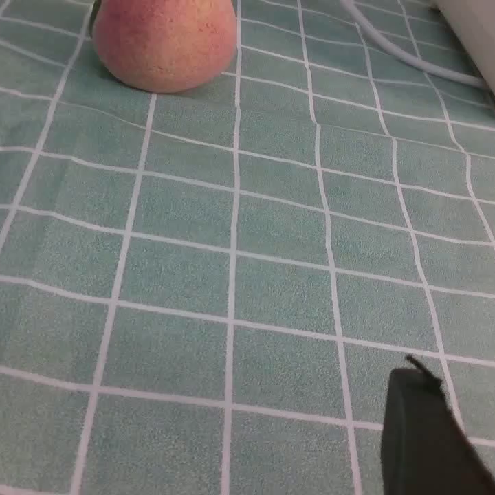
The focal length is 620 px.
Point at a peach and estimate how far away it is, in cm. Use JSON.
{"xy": [163, 38], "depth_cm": 30.9}
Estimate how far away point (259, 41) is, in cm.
42.6
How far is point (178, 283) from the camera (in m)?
0.258
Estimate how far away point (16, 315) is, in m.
0.228
